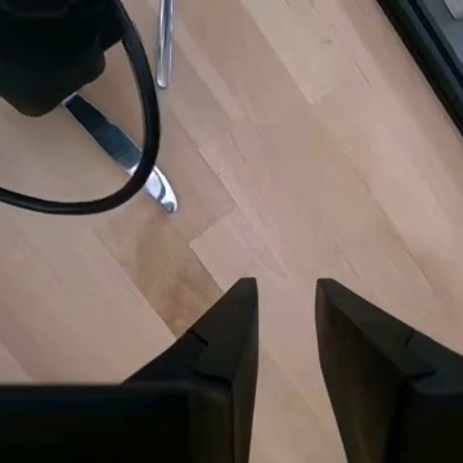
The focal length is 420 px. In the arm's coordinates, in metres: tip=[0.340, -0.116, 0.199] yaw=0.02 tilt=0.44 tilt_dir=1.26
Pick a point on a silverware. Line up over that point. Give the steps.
Silverware: at (103, 130)
Spot straight below the gripper: (217, 271)
Gap right in the image ≈ -0.083 m
Gap up in the image ≈ 0.101 m
Image right, in the arm's axes = (cos(yaw), sin(yaw)) = (cos(0.02), sin(0.02)) = (1.000, 0.020)
Image up, in the arm's axes = (-sin(yaw), cos(yaw)) = (-0.020, 1.000)
Move = gap right · image right + gap up · image up = -0.083 · (1.000, 0.020) + 0.101 · (-0.020, 1.000) = (-0.085, 0.099) m
New position = tip + move = (0.340, -0.116) + (-0.085, 0.099) = (0.255, -0.017) m
Distance to move = √((-0.085)² + 0.099²) = 0.130 m
Lined up to begin with (within 0.02 m)? 0.130 ≥ 0.02, so no
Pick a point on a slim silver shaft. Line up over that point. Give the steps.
Slim silver shaft: at (163, 68)
Spot straight below the gripper: (217, 271)
Gap right in the image ≈ -0.041 m
Gap up in the image ≈ 0.149 m
Image right, in the arm's axes = (cos(yaw), sin(yaw)) = (cos(0.02), sin(0.02)) = (1.000, 0.020)
Image up, in the arm's axes = (-sin(yaw), cos(yaw)) = (-0.020, 1.000)
Move = gap right · image right + gap up · image up = -0.041 · (1.000, 0.020) + 0.149 · (-0.020, 1.000) = (-0.044, 0.148) m
New position = tip + move = (0.340, -0.116) + (-0.044, 0.148) = (0.296, 0.032) m
Distance to move = √((-0.044)² + 0.148²) = 0.154 m
Lined up to begin with (within 0.02 m)? 0.154 ≥ 0.02, so no
